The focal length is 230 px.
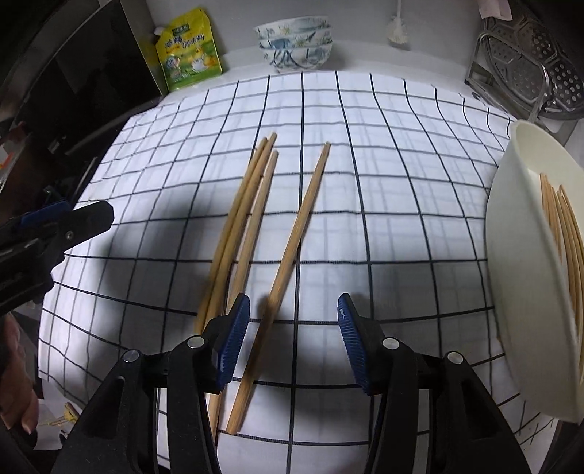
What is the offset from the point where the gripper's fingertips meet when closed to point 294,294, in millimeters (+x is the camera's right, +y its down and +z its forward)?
(0, -8, 10)

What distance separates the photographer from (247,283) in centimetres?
14.5

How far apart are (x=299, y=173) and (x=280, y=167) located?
0.063 feet

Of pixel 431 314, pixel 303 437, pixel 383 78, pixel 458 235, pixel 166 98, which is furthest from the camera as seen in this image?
pixel 166 98

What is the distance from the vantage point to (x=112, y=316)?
14.2 centimetres

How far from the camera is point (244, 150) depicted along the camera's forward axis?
0.205 metres

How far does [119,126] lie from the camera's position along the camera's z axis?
0.328m

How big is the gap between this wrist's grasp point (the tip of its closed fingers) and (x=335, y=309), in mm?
25

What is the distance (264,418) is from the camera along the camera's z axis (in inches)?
4.16

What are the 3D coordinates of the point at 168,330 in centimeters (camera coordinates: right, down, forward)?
(-8.8, 5.8, 13.5)

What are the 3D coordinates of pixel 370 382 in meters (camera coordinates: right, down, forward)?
(0.027, 0.046, 0.064)

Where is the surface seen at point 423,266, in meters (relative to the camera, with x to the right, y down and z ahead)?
(0.090, 0.013, 0.137)

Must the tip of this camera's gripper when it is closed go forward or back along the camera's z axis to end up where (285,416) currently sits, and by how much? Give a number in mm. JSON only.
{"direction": "back", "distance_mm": 24}

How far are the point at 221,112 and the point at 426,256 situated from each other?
28.5 centimetres

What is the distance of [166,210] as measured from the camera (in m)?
0.182

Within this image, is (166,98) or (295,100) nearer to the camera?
(295,100)

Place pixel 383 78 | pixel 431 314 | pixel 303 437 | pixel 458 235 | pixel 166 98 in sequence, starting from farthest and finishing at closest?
1. pixel 166 98
2. pixel 383 78
3. pixel 458 235
4. pixel 431 314
5. pixel 303 437

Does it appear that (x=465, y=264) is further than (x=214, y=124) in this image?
No

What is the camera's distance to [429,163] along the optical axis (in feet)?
0.582

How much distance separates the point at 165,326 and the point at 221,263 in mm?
64

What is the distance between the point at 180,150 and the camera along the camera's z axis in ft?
0.728

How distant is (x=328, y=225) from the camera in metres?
0.158

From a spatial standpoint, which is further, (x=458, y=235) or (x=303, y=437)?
(x=458, y=235)

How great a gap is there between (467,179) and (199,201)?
0.258 m

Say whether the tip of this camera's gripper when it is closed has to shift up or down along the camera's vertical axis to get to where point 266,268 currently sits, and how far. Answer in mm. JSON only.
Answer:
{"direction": "up", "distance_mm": 23}

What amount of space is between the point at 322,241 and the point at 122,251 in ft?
0.605

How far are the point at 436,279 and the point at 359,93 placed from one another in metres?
0.246
